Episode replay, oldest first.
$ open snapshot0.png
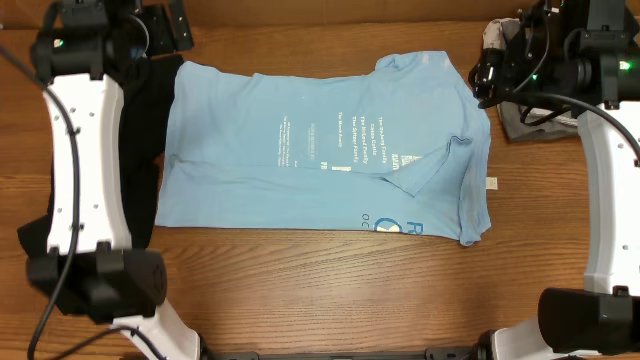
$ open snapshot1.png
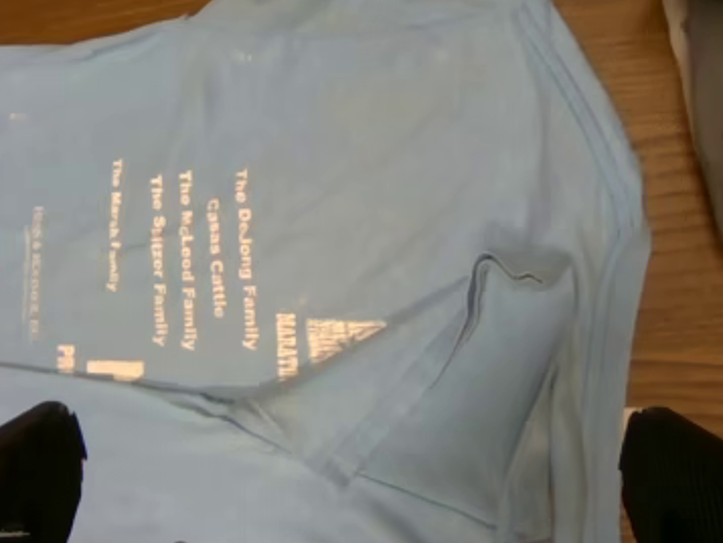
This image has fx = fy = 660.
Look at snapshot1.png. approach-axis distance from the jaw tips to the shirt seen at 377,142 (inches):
12
